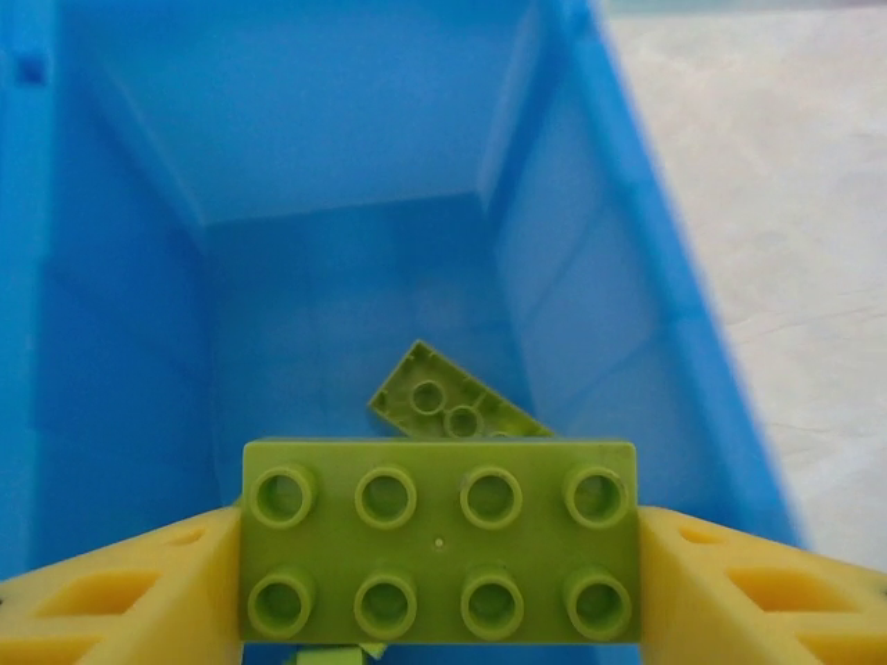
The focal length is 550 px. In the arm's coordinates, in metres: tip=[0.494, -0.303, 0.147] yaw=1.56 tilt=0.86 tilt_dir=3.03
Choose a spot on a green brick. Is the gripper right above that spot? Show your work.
Green brick: at (413, 541)
Going straight down, the gripper lands at: (440, 540)
Offset right in the image ≈ -0.005 m
Offset up in the image ≈ 0.000 m
Image right, in the arm's axes = (cos(yaw), sin(yaw)) = (cos(1.56), sin(1.56)) = (0.011, 1.000)
Image up, in the arm's axes = (-sin(yaw), cos(yaw)) = (-1.000, 0.011)
Move = offset right × image right + offset up × image up = -0.005 × (0.011, 1.000) + 0.000 × (-1.000, 0.011) = (0.000, -0.005) m
Target = tip + move = (0.494, -0.303) + (0.000, -0.005) = (0.494, -0.308) m
Distance to move = √(0.000² + (-0.005)²) = 0.005 m
Lined up (within 0.02 m)? 0.005 < 0.02, so yes
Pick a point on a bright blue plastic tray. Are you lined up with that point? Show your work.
Bright blue plastic tray: at (259, 194)
Going straight down, the gripper lands at: (440, 540)
Offset right in the image ≈ -0.062 m
Offset up in the image ≈ 0.138 m
Image right, in the arm's axes = (cos(yaw), sin(yaw)) = (cos(1.56), sin(1.56)) = (0.011, 1.000)
Image up, in the arm's axes = (-sin(yaw), cos(yaw)) = (-1.000, 0.011)
Move = offset right × image right + offset up × image up = -0.062 × (0.011, 1.000) + 0.138 × (-1.000, 0.011) = (-0.139, -0.060) m
Target = tip + move = (0.494, -0.303) + (-0.139, -0.060) = (0.355, -0.363) m
Distance to move = √((-0.139)² + (-0.060)²) = 0.151 m
Lined up (within 0.02 m)? 0.151 ≥ 0.02, so no
